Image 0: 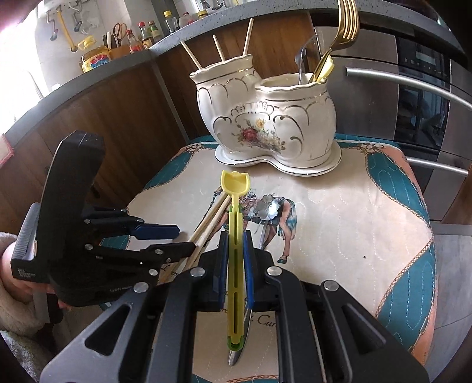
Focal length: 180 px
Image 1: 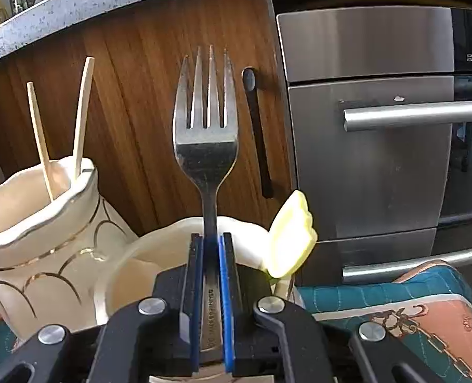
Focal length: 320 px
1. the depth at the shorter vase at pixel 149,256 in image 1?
It's 144 millimetres away.
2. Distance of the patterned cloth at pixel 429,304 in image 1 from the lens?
About 201 millimetres.
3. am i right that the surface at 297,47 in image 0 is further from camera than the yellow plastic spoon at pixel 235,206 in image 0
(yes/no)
Yes
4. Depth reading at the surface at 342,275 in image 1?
447 millimetres from the camera.
